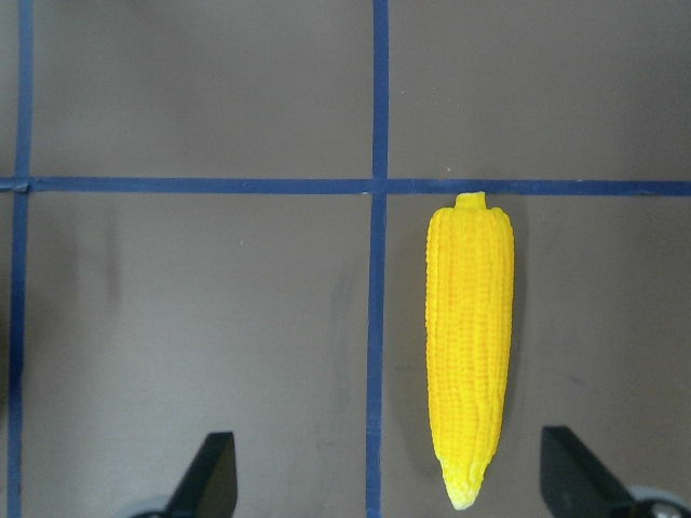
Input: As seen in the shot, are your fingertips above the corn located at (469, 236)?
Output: No.
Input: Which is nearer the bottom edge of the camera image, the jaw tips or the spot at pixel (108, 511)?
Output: The spot at pixel (108, 511) is nearer the bottom of the camera image than the jaw tips.
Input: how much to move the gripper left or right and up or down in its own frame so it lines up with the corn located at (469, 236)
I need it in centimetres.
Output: It's 5.5 centimetres right and 5.8 centimetres up in the gripper's frame.
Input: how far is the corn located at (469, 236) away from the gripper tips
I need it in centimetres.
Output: I estimate 15.2 centimetres.
